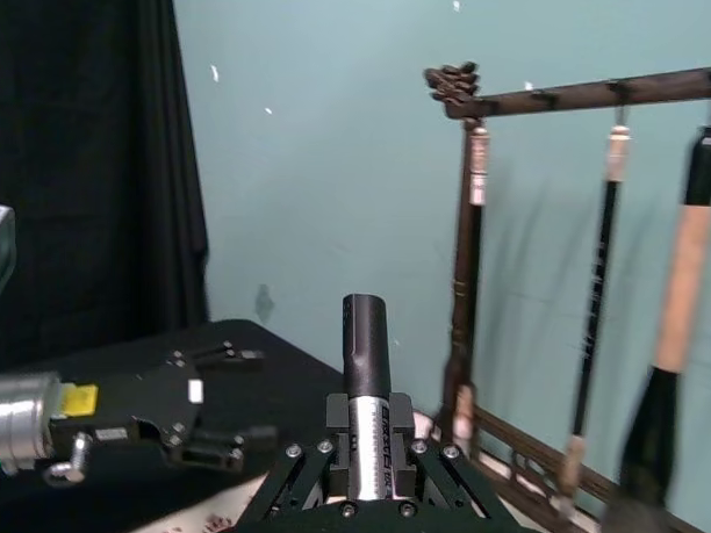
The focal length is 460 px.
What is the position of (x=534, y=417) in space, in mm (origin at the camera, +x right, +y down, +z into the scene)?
(168, 142, 431)

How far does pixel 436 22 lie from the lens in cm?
46.6

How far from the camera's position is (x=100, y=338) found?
896 millimetres

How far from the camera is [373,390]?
6.25 inches

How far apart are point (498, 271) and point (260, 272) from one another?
1.579ft

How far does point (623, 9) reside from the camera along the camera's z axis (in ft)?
1.11

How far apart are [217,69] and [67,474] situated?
2.451 ft

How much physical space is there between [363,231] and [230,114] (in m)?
0.41

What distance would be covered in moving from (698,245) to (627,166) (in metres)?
0.15

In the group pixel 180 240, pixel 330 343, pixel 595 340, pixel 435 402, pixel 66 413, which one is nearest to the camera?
pixel 595 340

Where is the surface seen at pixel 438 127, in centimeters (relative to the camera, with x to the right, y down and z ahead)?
(8.8, -14.8, 48.5)

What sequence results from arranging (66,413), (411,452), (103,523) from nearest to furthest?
(411,452) → (66,413) → (103,523)

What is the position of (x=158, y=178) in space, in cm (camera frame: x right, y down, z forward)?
(-38.7, -17.4, 88.7)

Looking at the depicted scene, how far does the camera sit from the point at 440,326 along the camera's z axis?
510 millimetres

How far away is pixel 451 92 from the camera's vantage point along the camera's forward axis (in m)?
0.35

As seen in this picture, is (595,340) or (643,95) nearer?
(643,95)

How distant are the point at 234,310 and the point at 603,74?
2.466 ft

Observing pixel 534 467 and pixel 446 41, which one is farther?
pixel 446 41

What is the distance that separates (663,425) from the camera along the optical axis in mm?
234

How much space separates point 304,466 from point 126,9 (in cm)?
98.3

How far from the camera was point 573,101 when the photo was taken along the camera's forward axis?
26.3 centimetres

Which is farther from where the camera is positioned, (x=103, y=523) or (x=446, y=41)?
(x=446, y=41)

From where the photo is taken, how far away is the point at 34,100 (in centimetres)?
75.1
